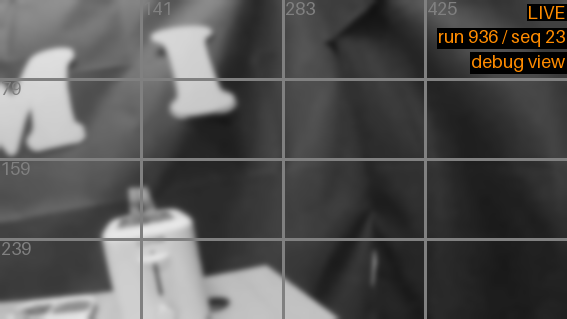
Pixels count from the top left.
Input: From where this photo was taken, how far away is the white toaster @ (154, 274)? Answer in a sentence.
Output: In camera coordinates, the white toaster @ (154, 274) has a depth of 33.1 cm.
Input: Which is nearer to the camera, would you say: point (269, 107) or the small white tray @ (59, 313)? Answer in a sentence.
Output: Weighing point (269, 107) against the small white tray @ (59, 313) for camera distance, the nearer is the small white tray @ (59, 313).
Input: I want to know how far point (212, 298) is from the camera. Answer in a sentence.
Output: In camera coordinates, point (212, 298) has a depth of 43.3 cm.
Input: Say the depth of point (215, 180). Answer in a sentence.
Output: From where the picture was taken, point (215, 180) is about 73.3 cm away.
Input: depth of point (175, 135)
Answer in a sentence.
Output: In this image, the depth of point (175, 135) is roughly 71.5 cm.
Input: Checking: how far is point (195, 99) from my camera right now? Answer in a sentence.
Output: The camera's distance to point (195, 99) comes out to 74.7 cm.
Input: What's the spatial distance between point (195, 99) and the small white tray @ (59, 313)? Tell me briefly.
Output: Straight-line distance, point (195, 99) to the small white tray @ (59, 313): 60.1 cm.
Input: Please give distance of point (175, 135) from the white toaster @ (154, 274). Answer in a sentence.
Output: The 3D distance between point (175, 135) and the white toaster @ (154, 274) comes to 45.2 cm.
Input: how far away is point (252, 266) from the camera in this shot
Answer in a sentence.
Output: From the lens, point (252, 266) is about 72.8 cm away.
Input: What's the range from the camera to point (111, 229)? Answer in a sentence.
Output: The estimated depth of point (111, 229) from the camera is 35.1 cm.
